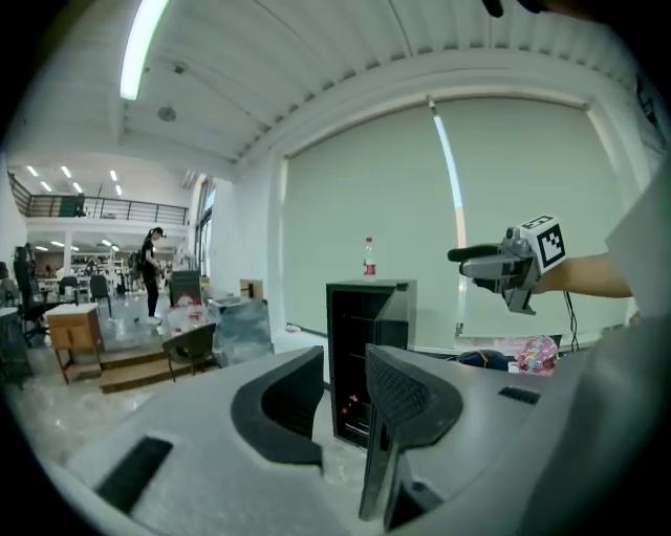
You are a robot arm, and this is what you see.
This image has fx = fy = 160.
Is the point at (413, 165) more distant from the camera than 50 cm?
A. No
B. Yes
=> B
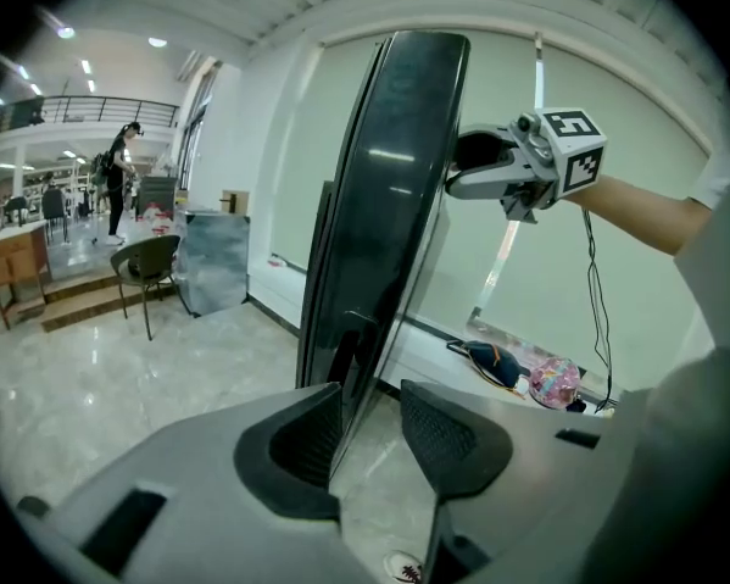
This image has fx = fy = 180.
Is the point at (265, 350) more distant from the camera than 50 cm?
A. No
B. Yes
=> B
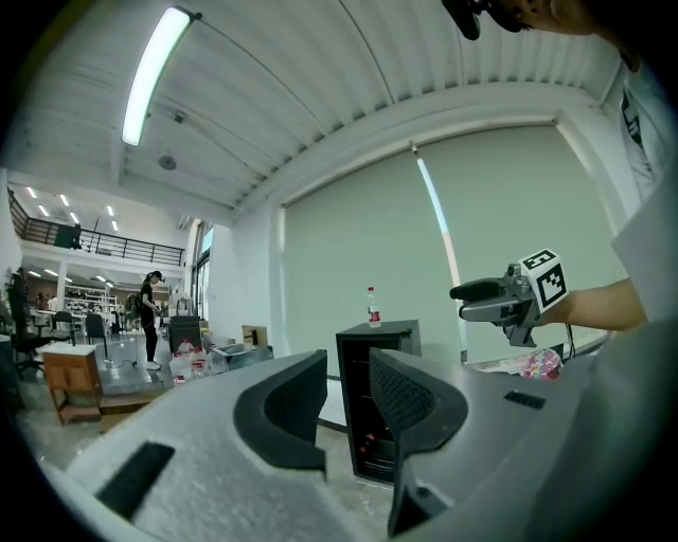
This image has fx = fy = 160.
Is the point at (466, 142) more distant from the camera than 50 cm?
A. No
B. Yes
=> B
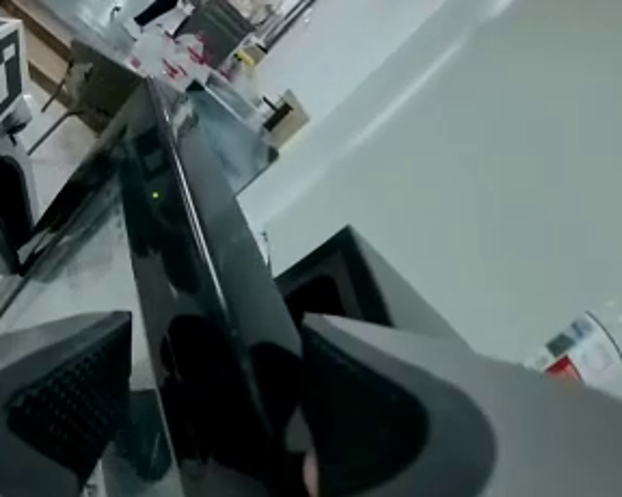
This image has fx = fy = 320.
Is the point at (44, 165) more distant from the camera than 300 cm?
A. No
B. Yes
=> A
